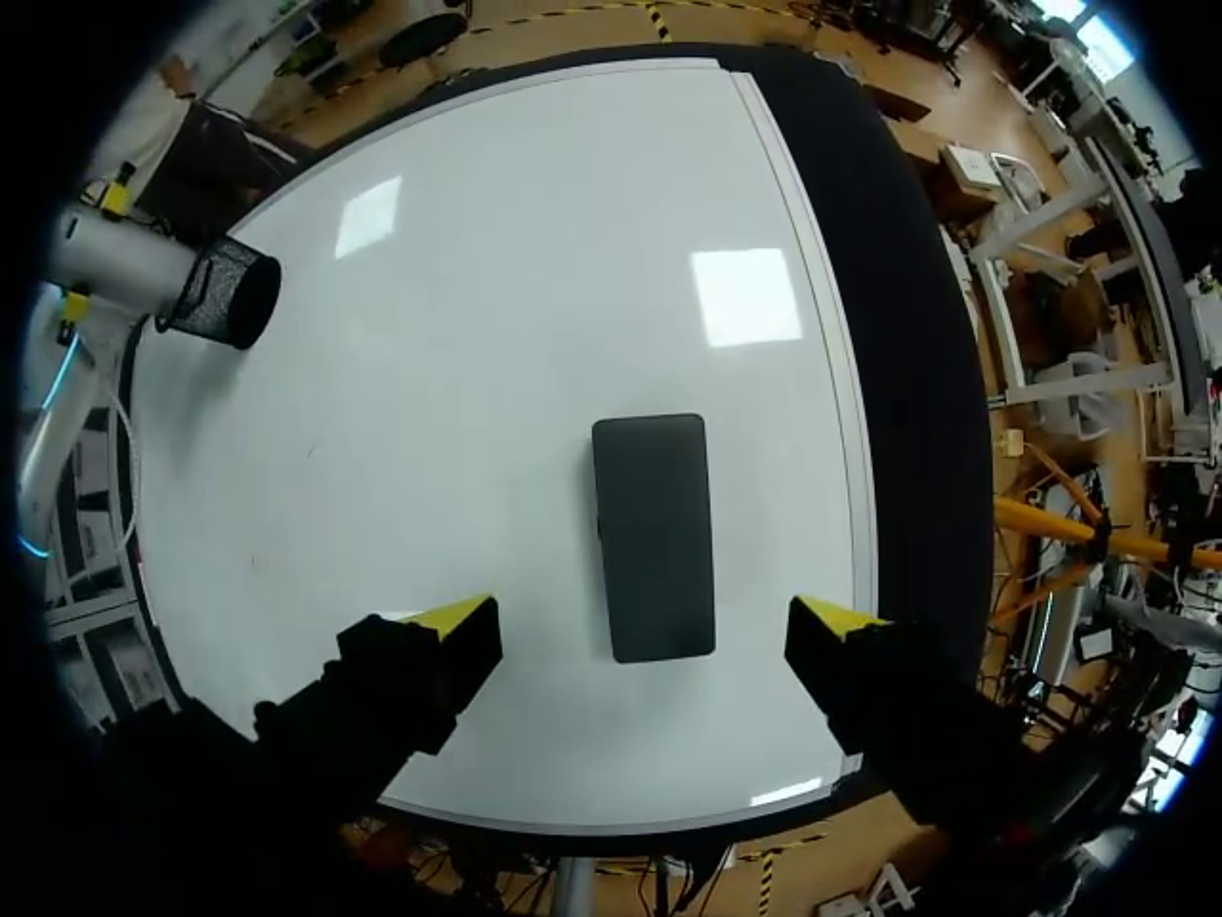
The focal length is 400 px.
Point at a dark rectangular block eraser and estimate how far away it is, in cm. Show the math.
Pixel: (652, 459)
Endpoints: (603, 542), (711, 534)
Size in pixels = sqrt((711 - 603)^2 + (542 - 534)^2) = 108 px
Actual size ≈ 4.5 cm
Depth = focal length * actual size / size in pixels = 400 * 4.5 / 108 = 16.7 cm
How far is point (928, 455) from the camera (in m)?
0.202
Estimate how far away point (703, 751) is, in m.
0.205
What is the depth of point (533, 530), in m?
0.203
